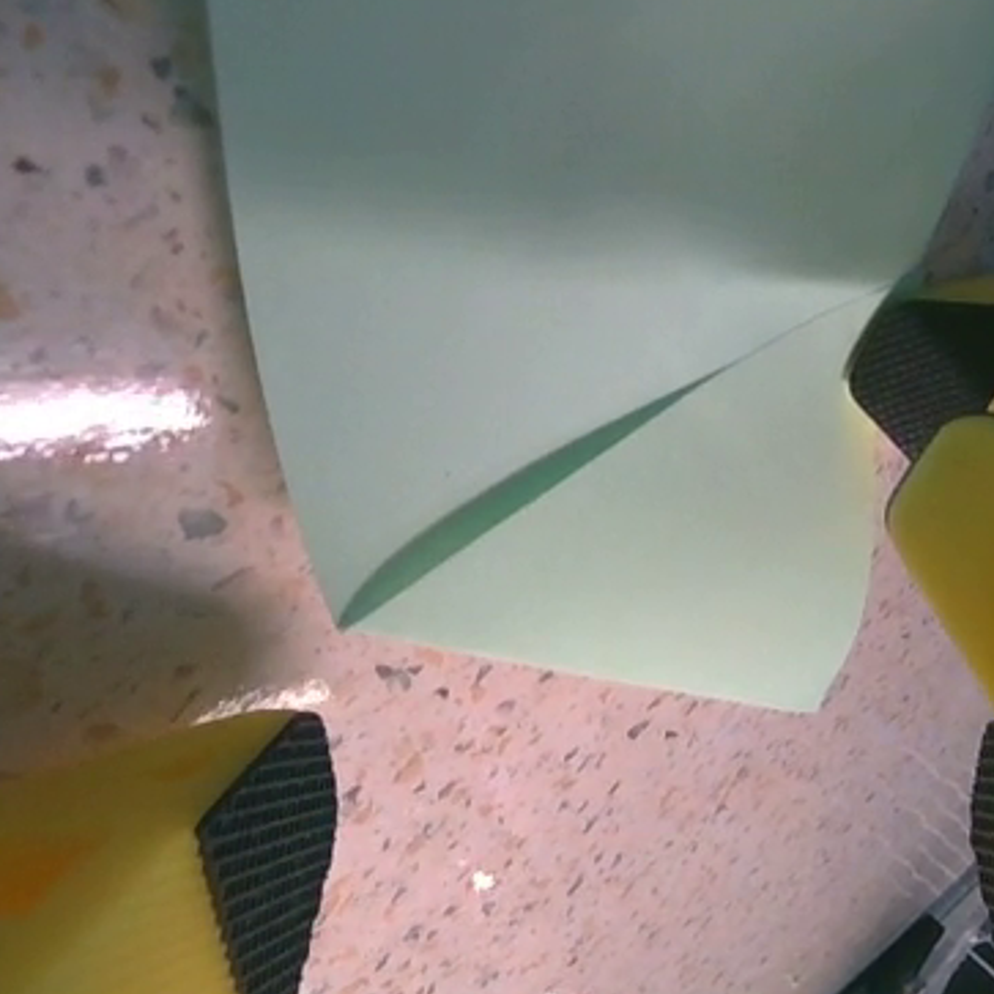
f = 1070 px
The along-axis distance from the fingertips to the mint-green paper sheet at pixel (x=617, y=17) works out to 0.02 m.
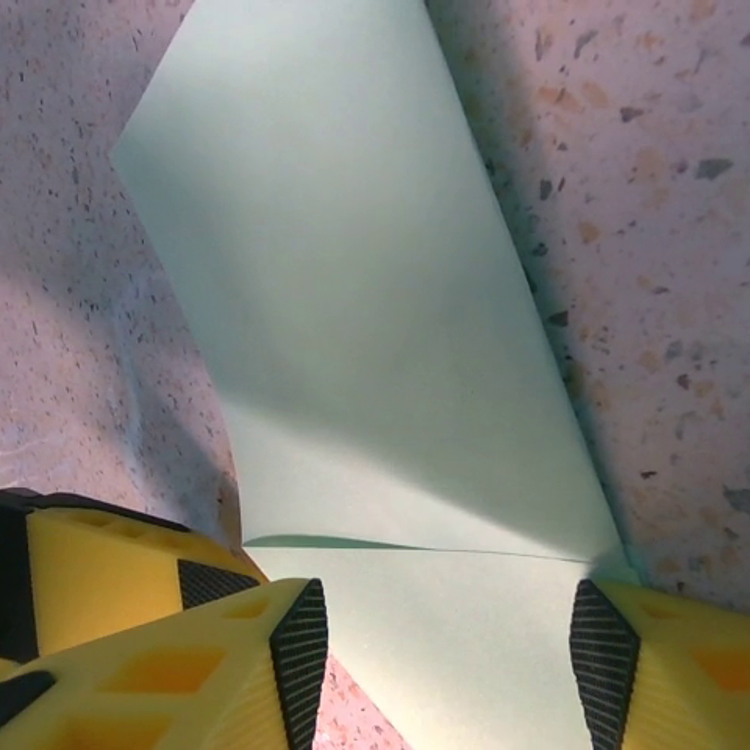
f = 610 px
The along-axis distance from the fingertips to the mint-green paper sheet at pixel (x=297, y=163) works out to 0.05 m.
